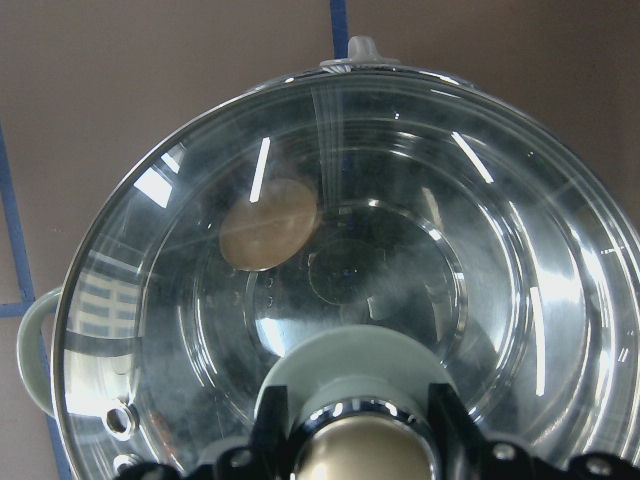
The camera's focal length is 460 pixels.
nearer of the spot at (379, 448) and the spot at (149, 314) - The spot at (379, 448).
closer to viewer the spot at (62, 157) vs the spot at (502, 113) - The spot at (502, 113).
distance from camera to the spot at (132, 268) - 0.205 m.
closest to lens, the spot at (115, 450) or the spot at (578, 87) - The spot at (115, 450).
